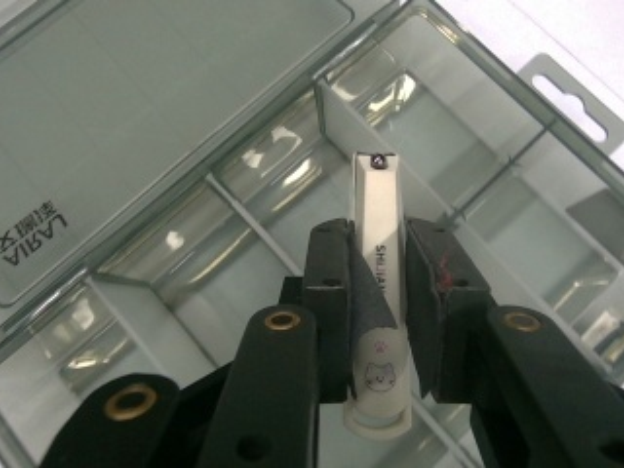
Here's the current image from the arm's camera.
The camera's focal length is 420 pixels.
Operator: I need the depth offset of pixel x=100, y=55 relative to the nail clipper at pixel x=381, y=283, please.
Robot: About 10.3 centimeters
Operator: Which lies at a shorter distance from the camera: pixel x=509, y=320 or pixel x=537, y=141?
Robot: Pixel x=509, y=320
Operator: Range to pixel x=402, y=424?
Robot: About 8.8 centimeters
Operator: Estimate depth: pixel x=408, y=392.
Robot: About 8.8 centimeters
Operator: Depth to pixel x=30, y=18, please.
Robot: About 20.3 centimeters
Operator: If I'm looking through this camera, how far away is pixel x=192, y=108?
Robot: About 18.8 centimeters
